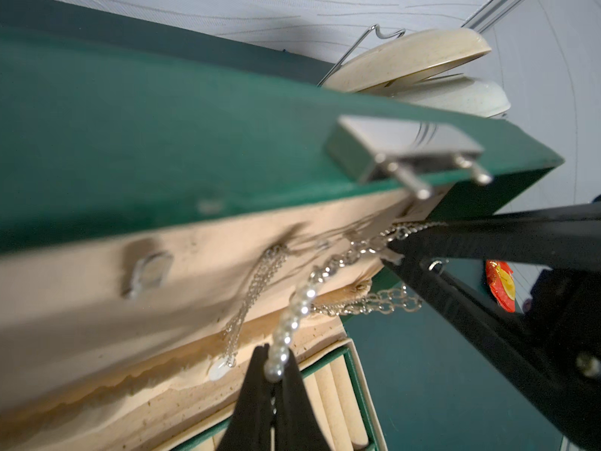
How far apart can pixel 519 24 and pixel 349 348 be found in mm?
693

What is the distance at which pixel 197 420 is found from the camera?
0.141 m

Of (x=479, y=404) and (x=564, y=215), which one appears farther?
(x=479, y=404)

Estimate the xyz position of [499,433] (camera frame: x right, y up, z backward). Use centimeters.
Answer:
(28.2, -27.8, -40.1)

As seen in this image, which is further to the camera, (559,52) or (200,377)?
(559,52)

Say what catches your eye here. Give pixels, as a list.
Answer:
- thinner chain [253, 288]

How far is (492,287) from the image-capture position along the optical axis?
0.507 metres

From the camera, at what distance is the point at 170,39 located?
0.255 meters

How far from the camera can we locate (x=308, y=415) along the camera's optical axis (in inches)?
2.53

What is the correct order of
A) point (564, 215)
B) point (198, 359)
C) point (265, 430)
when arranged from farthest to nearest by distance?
point (198, 359), point (564, 215), point (265, 430)

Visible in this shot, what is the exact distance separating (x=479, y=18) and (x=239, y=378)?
780mm

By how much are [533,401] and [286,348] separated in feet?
0.249

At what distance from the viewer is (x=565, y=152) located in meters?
0.526

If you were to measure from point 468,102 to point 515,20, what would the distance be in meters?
0.507

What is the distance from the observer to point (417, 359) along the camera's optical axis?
34.6cm

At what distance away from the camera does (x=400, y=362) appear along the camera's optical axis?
0.326 m

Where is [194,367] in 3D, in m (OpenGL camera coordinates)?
(-0.051, -0.063, -0.118)

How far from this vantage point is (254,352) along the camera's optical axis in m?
0.089
